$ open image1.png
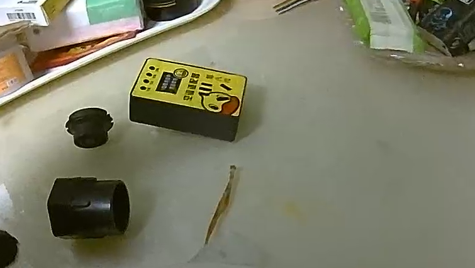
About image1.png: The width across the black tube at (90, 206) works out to 5.7 centimeters.
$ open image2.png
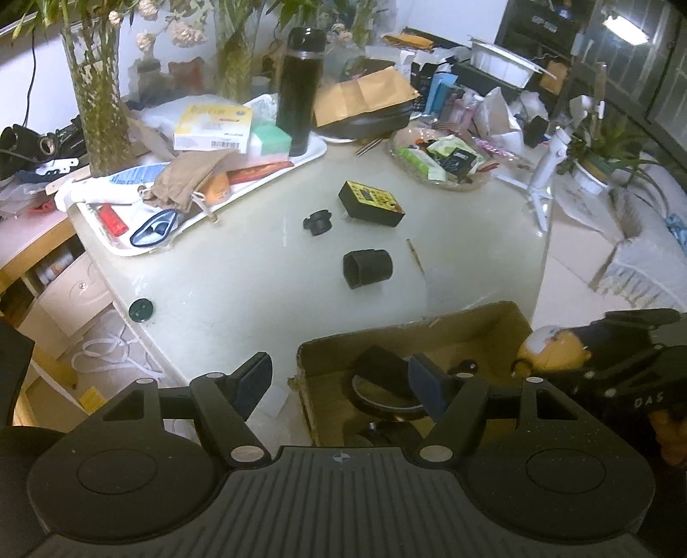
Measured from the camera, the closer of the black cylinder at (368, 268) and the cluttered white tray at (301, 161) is the black cylinder.
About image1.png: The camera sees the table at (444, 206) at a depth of 29.3 centimeters.
